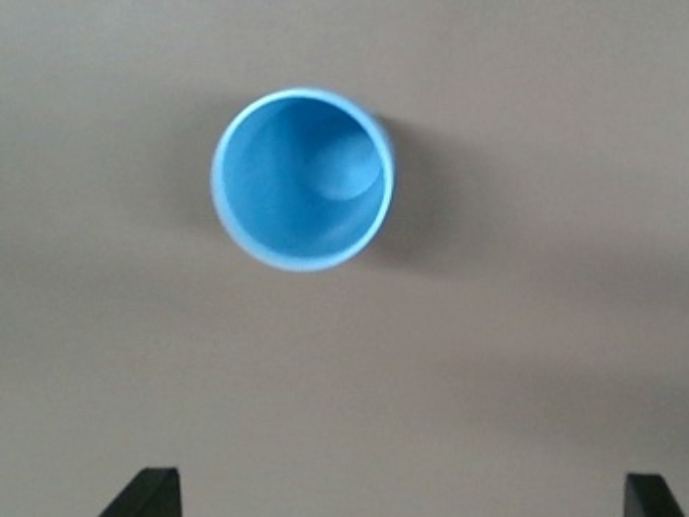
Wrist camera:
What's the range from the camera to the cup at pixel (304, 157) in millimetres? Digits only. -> 433
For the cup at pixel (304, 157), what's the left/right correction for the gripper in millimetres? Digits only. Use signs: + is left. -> 75
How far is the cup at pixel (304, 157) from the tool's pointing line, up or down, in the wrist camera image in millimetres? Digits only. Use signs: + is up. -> 61
